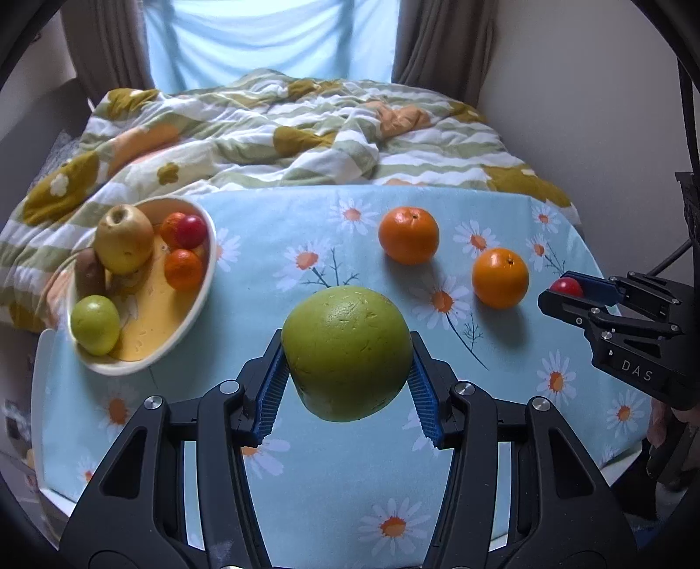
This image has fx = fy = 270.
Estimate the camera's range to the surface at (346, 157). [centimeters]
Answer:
Approx. 53 centimeters.
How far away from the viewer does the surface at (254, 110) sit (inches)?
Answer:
Approx. 31 inches.
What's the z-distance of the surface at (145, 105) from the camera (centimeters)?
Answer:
Approx. 59 centimeters.
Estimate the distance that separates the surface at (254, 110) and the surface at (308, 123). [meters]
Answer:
Approx. 0.23 meters.
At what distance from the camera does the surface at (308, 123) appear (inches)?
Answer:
Approx. 30 inches.
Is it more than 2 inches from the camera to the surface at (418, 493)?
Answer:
Yes.
